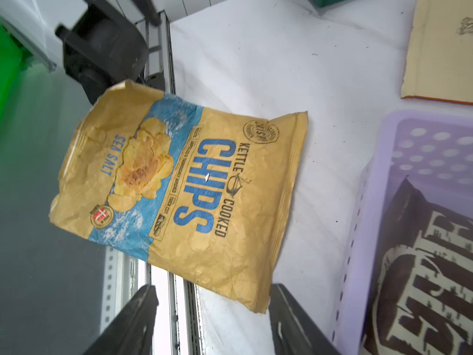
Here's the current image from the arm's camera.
- shift to point the gripper at the lilac basket at 449,151: right by 0.20 m and up by 0.03 m
- the brown Kettle potato chips bag at 177,176 left-right relation to gripper: left
- the brown Kettle potato chips bag at 177,176 ahead of fingertips along the gripper's pointing direction: 0.17 m
